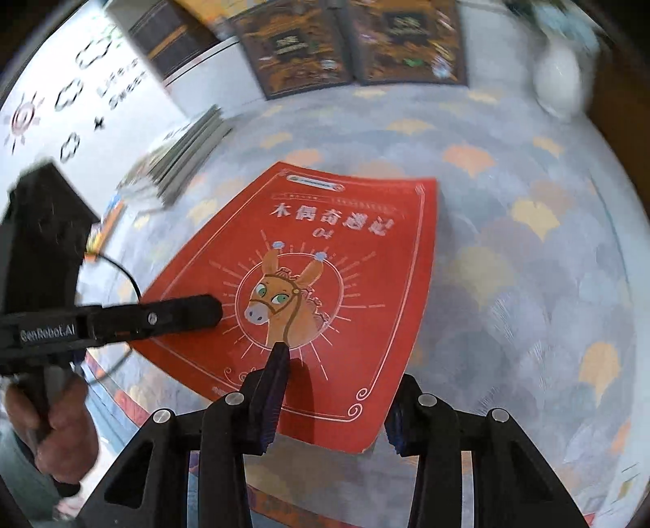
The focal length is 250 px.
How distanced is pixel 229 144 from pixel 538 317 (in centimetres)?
48.7

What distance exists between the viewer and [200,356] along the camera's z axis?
12.3cm

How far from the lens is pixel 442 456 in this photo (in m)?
0.050

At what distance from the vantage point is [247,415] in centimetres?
7.1

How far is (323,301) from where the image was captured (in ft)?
0.450

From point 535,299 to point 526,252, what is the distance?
41mm

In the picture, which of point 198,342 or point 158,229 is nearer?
point 198,342

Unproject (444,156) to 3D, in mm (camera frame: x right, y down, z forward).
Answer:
(124, -140, 221)

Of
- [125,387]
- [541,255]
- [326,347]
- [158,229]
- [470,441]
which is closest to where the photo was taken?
[470,441]

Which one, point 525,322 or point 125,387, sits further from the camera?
point 125,387

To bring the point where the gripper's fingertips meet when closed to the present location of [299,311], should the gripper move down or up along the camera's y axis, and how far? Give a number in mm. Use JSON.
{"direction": "up", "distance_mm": 23}

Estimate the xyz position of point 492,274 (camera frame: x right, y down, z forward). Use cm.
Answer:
(12.5, -1.0, 16.1)

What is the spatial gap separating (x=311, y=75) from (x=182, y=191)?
1.068ft

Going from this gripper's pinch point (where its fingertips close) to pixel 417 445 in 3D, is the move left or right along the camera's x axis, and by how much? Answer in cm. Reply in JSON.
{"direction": "right", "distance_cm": 2.6}

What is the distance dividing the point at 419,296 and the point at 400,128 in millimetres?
248

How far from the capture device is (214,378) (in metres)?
0.118

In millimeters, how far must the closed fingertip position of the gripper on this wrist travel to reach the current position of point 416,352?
65

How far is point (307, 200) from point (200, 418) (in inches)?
6.54

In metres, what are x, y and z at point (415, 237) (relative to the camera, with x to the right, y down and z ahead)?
(0.057, -0.032, 0.154)

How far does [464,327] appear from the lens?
0.153m

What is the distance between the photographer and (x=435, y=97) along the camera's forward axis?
0.928 ft

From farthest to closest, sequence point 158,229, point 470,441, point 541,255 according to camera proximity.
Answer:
point 158,229, point 541,255, point 470,441

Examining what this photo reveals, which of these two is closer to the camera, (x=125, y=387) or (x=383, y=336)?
(x=383, y=336)

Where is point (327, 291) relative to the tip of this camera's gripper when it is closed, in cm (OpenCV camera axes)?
(-0.2, -3.4, 1.0)

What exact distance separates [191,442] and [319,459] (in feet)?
0.373

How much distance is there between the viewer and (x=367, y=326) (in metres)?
0.122

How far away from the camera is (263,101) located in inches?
17.12
